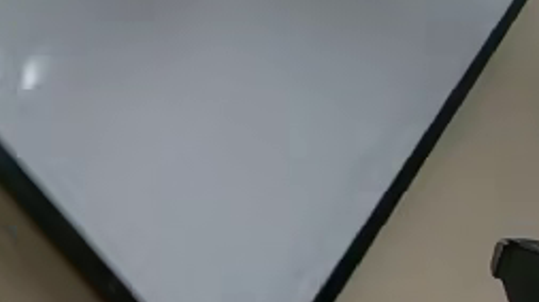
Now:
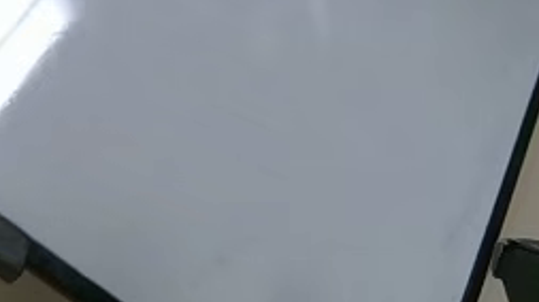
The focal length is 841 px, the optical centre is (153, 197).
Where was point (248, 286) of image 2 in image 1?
[120, 141]
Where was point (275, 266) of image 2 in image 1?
[156, 134]
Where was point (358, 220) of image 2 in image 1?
[258, 123]
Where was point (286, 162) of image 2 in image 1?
[191, 42]
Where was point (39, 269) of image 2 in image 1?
out of view
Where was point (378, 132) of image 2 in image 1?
[296, 51]
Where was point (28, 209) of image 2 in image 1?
out of view
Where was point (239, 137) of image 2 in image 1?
[145, 0]
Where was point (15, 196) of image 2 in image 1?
out of view
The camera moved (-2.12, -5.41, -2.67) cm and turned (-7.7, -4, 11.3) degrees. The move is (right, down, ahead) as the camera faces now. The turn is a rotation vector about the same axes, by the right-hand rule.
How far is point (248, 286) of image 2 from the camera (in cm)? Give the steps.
In image 1: (120, 141)
Lens distortion: small
With the camera's turn undone = (120, 141) rotated by (7.7, 4, -11.3) degrees = (157, 28)
Parallax in y = 28 − 286 = -258 px
Pixels from centre = 28 − 197 = -169 px
Depth = (focal length × move down − pixels from centre × move ahead) / parallax = (841 × (-5.41) − (-169) × (-2.67)) / (-258) = (-4549.81 − 451.23) / (-258) = -5001.04 / (-258) = 19.4 cm
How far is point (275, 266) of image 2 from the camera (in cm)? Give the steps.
In image 1: (156, 134)
Lens distortion: small
With the camera's turn undone = (156, 134) rotated by (7.7, 4, -11.3) degrees = (191, 14)
Parallax in y = 14 − 266 = -252 px
Pixels from centre = 14 − 197 = -183 px
Depth = (focal length × move down − pixels from centre × move ahead) / parallax = (841 × (-5.41) − (-183) × (-2.67)) / (-252) = (-4549.81 − 488.61) / (-252) = -5038.42 / (-252) = 20.0 cm
